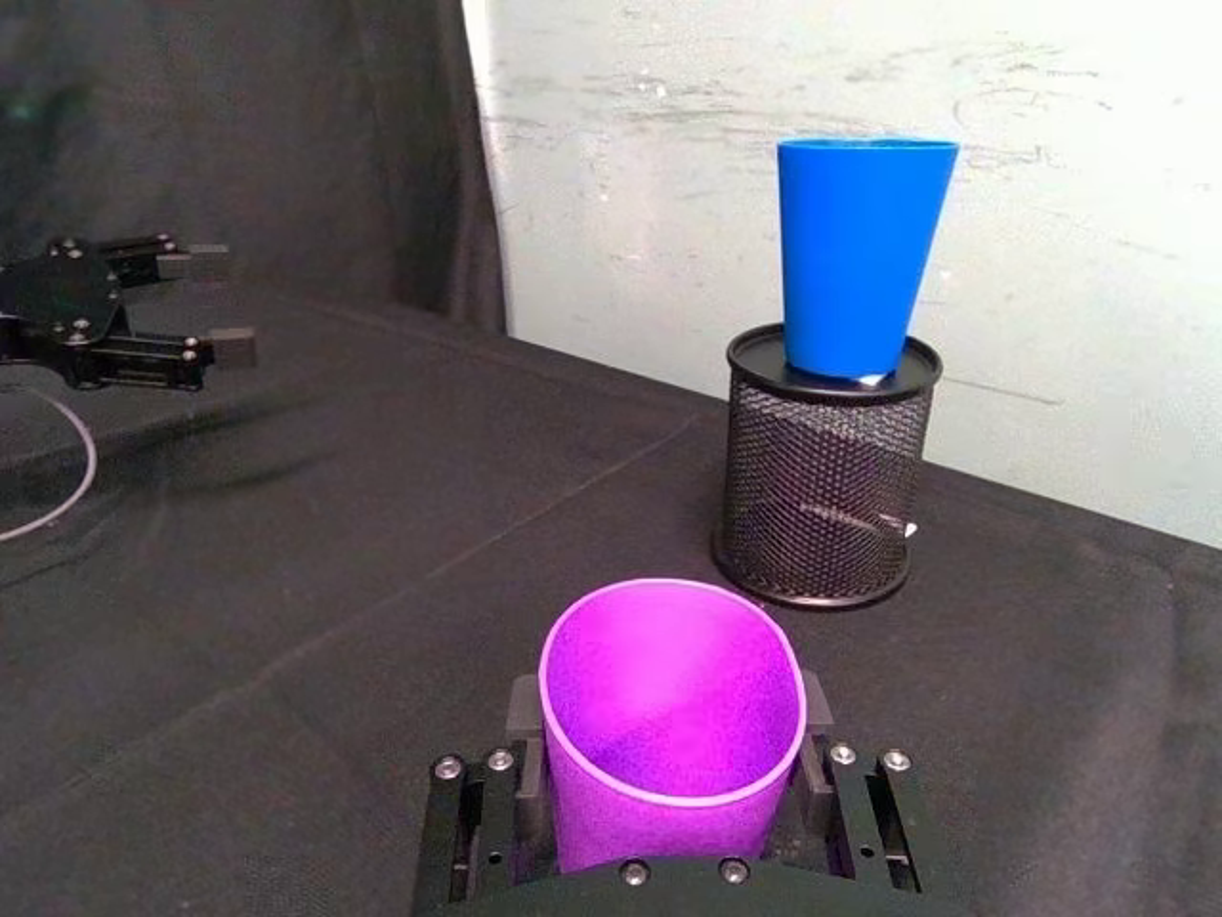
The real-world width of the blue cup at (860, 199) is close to five centimetres.
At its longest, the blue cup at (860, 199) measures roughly eight centimetres.
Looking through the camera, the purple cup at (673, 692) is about seventeen centimetres away.
